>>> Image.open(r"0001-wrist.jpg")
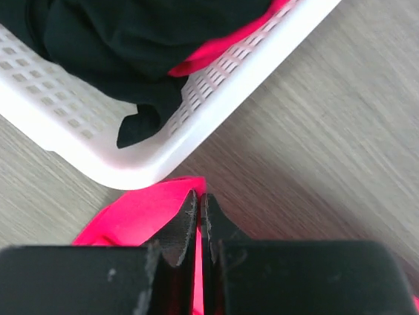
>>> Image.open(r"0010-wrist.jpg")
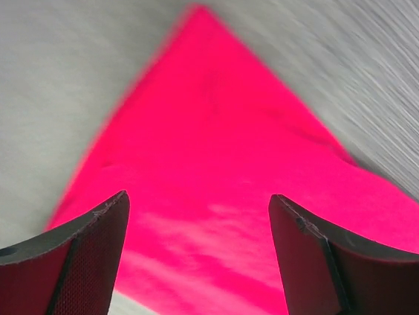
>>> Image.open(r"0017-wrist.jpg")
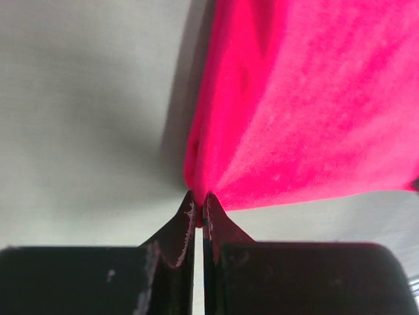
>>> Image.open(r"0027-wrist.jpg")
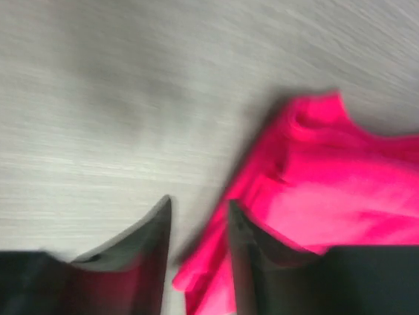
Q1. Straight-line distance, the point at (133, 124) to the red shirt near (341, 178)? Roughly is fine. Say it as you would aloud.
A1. thirteen centimetres

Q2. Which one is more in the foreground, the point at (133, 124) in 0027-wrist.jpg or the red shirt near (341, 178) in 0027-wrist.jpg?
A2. the point at (133, 124) in 0027-wrist.jpg

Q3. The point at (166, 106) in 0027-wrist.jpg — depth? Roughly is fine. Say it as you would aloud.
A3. fifteen centimetres

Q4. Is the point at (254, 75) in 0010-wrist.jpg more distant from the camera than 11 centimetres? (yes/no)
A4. yes

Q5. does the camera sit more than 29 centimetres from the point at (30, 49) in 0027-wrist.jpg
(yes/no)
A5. no

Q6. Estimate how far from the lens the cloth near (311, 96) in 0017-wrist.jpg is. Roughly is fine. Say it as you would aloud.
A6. fifteen centimetres

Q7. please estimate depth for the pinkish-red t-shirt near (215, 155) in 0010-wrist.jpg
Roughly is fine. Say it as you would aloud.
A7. twenty-one centimetres

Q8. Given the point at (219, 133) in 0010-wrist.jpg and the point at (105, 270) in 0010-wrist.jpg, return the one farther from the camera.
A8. the point at (219, 133) in 0010-wrist.jpg

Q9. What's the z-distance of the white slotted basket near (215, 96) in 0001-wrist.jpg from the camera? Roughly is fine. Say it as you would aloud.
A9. sixteen centimetres

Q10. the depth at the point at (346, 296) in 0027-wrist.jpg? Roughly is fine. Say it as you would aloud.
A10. three centimetres

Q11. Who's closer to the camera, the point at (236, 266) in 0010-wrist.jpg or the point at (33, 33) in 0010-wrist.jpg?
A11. the point at (33, 33) in 0010-wrist.jpg

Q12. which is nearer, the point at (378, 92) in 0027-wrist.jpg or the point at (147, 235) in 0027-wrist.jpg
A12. the point at (147, 235) in 0027-wrist.jpg

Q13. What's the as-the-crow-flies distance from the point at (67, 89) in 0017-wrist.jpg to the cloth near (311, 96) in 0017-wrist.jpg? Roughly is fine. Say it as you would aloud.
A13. twelve centimetres

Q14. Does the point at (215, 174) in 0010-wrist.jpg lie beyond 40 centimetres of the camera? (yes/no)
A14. no

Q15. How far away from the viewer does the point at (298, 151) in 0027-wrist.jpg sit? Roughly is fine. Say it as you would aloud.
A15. eighteen centimetres

